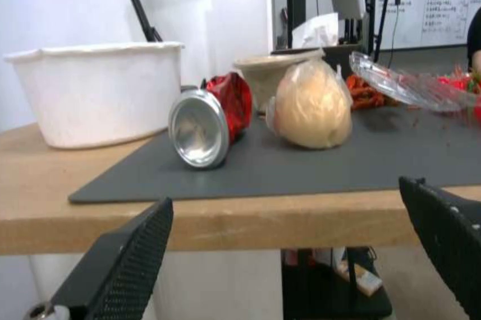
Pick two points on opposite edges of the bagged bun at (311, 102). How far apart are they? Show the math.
Real span ≈ 7.7 cm
Edge pixels: (277, 89), (351, 119)
Span in the image = √((351 - 277)² + (119 - 89)²) = 80 px
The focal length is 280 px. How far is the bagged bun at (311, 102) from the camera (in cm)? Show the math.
Distance = focal length × real span / span in the image = 280 × 7.7 / 80 = 26.9 cm
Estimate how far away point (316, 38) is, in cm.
72.4
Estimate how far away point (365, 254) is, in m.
1.360
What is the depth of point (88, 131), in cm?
34.2
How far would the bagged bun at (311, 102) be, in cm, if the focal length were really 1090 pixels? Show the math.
Distance = focal length × real span / span in the image = 1090 × 7.7 / 80 = 104.9 cm
